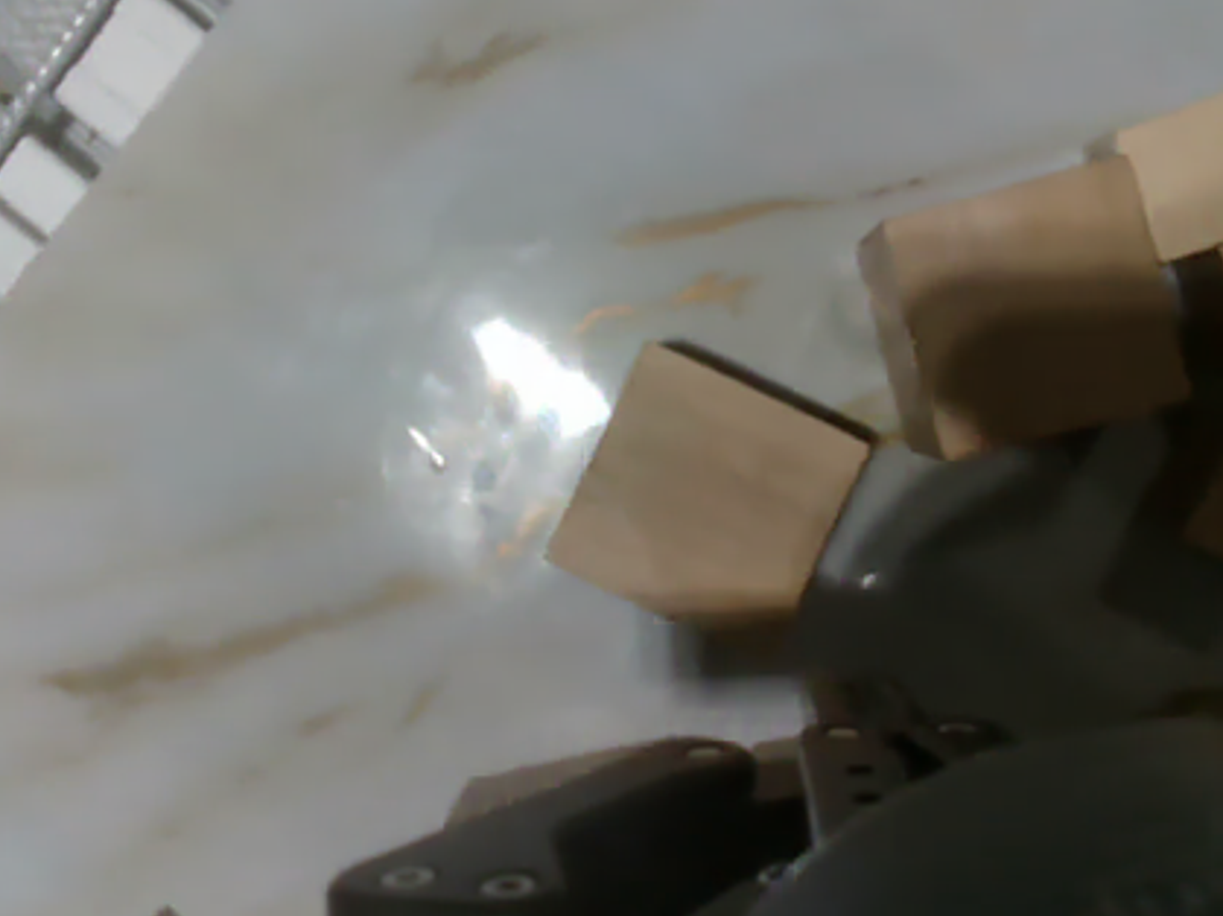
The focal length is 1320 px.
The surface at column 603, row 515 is 4.7 centimeters above the tabletop.
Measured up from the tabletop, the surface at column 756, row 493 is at 4.7 centimeters.
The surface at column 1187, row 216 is 2.9 centimeters above the tabletop.
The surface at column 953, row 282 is 4.9 centimeters above the tabletop.
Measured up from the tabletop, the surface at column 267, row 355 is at 0.0 centimeters.
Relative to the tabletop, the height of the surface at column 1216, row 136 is 3.1 centimeters.
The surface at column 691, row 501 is 4.7 centimeters above the tabletop.
